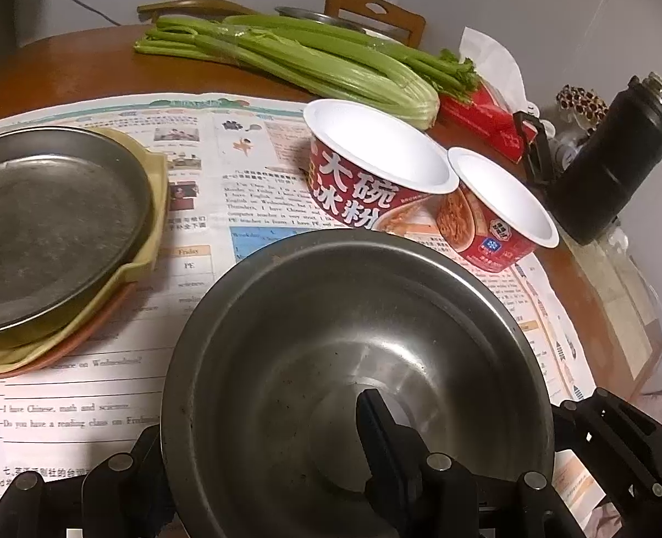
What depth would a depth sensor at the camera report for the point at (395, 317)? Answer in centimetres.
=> 14.7
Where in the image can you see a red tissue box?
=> (483, 114)
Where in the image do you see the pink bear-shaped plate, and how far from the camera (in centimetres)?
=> not in frame
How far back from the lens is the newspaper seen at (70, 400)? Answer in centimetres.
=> 9.7
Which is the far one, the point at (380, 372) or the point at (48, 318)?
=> point at (380, 372)
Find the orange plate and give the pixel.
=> (90, 327)
